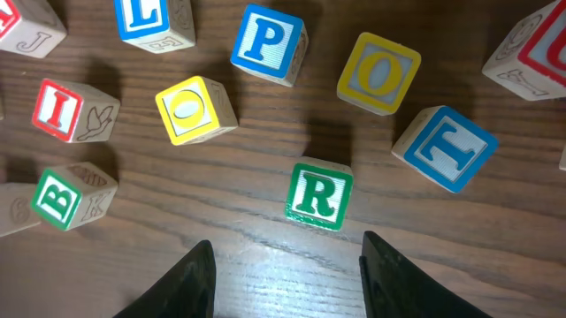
> Which side edge of the image, right or left, would the yellowish cube at (384, 63) reach first if pushed sideways along the shortest route out?
Right
> If the light-wood cube at (193, 102) got shoved toward the yellowish cube at (384, 63), would it move to the right from the camera's view?
Yes
> Sweeping your eyes across this photo in one direction, from which side, left or right, should you start so that the green-lettered cube at (321, 177) is seen before the light-wood cube at (193, 102)?
Right
